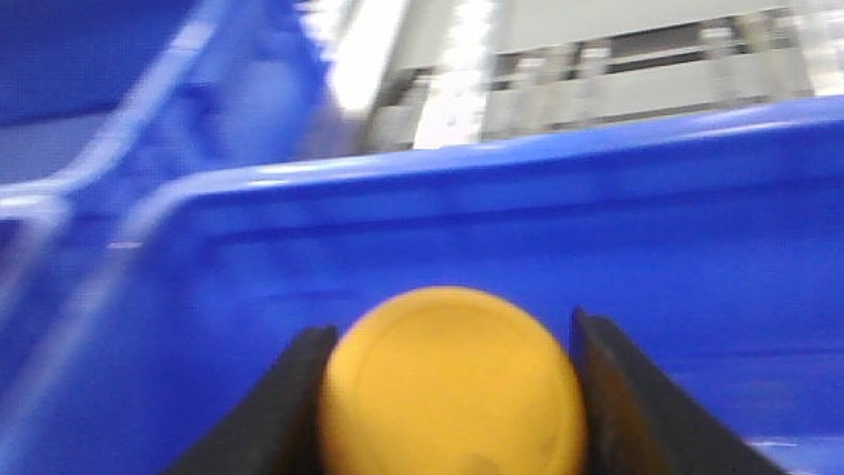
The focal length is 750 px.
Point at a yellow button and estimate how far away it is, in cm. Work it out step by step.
Location: (452, 412)
Endpoints: (320, 422), (583, 422)
Apparent size = 583 - 320 = 263 px
True size ≈ 3.4 cm
Distance from the camera = focal length · true size / apparent size = 750 · 3.4 / 263 = 9.7 cm
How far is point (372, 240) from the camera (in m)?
0.35
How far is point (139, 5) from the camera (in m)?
0.66
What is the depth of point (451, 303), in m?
0.10
